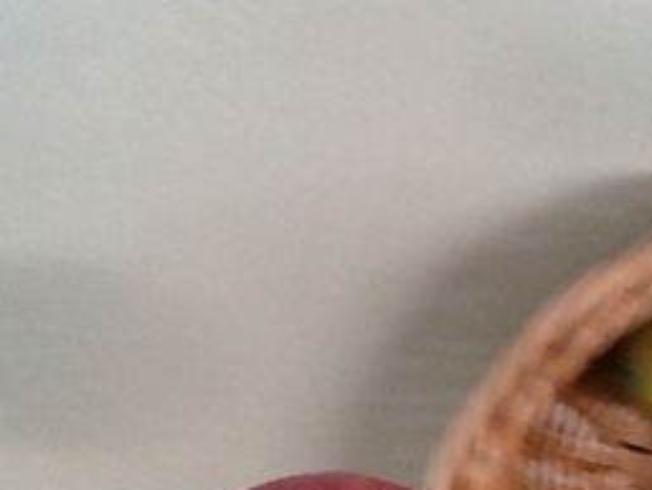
Estimate the real-world distance between the spot at (x=280, y=85) and the spot at (x=579, y=64). Use m. Roughly is fine. Number only. -> 0.10
I'd like the distance from the camera to the spot at (x=645, y=39). Use m. Roughly is fine. Number only. -> 0.33
I want the one farther from the camera, the spot at (x=516, y=399) or the spot at (x=561, y=252). -> spot at (x=561, y=252)
How far off is the spot at (x=516, y=399) from the spot at (x=115, y=338), in m? Roughly is fine. Number only. -> 0.15
